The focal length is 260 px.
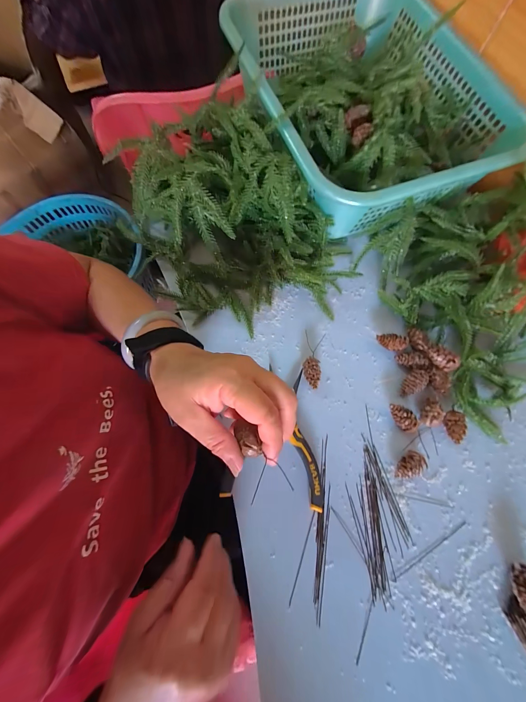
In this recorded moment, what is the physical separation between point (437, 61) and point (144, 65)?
63.5 centimetres

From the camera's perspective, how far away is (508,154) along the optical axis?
0.933 feet

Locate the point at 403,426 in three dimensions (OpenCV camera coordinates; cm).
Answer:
(15.8, 8.5, 28.8)

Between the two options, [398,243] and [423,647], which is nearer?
[423,647]

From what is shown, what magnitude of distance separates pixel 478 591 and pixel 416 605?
6.4 cm

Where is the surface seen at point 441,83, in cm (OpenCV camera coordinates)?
(25.8, -38.6, 36.9)

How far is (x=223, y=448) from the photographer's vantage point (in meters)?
0.191

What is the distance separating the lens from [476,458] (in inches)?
11.43

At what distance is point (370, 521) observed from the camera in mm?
271

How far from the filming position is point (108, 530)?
0.777 ft

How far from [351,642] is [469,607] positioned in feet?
0.391

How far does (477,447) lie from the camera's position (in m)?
0.294

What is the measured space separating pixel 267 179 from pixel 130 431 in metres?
0.313

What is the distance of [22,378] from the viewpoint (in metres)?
0.198

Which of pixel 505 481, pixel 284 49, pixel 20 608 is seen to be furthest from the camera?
pixel 284 49

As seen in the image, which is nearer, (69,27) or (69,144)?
(69,27)

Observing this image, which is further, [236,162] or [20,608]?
[236,162]

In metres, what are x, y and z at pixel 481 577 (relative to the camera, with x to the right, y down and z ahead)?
(0.217, 0.225, 0.254)

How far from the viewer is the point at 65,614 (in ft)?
0.619

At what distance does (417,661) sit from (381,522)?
0.109 metres

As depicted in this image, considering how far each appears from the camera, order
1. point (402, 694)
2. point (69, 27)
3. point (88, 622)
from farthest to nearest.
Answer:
point (69, 27), point (402, 694), point (88, 622)

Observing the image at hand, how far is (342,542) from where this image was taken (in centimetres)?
26.5

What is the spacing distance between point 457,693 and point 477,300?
0.372 m
